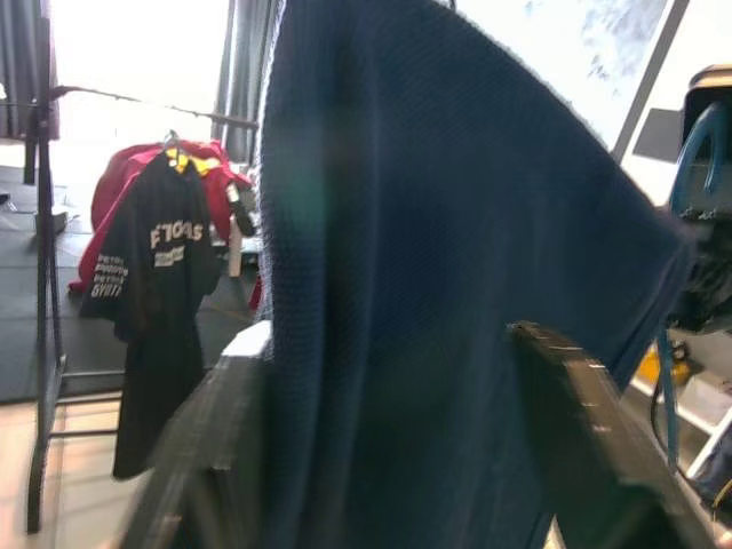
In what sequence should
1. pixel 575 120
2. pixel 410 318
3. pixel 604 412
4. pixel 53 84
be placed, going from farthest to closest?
pixel 53 84, pixel 575 120, pixel 410 318, pixel 604 412

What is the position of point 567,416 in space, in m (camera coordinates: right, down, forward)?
(0.033, 0.024, 0.076)

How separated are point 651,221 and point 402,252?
119 mm

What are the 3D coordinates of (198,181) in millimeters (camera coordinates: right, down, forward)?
(-330, -177, 897)

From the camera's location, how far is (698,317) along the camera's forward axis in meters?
0.229

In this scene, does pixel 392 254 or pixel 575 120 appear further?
pixel 575 120

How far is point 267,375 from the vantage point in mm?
75

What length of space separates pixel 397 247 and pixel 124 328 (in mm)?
899

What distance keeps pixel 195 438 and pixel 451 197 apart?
75mm

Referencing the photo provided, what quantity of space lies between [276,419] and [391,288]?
3.2 centimetres

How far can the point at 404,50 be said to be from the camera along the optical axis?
0.088 meters

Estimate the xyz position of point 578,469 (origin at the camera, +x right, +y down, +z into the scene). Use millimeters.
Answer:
(33, 31, 72)

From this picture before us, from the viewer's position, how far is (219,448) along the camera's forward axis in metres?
0.064

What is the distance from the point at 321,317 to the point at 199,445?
2.6 cm

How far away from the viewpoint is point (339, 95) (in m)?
0.082

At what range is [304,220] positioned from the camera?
3.22 inches

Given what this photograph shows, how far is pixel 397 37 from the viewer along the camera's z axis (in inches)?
3.40

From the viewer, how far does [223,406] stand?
0.068 m

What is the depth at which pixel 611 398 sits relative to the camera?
0.074m

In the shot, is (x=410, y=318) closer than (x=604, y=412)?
No

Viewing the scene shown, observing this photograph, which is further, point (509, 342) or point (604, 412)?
point (509, 342)

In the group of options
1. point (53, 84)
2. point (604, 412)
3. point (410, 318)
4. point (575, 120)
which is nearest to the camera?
point (604, 412)

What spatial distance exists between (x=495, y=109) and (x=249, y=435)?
0.088 metres
